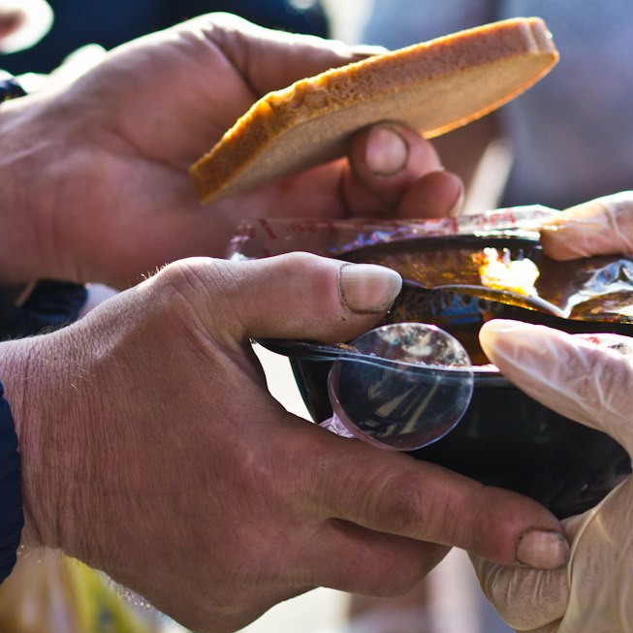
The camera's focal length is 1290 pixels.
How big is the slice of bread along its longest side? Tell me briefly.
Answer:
Around 4.8 inches long.
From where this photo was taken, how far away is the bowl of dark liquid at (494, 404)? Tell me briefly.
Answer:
Roughly 13.2 inches from the viewpoint.
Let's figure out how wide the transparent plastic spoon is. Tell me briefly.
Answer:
About 1.6 inches across.
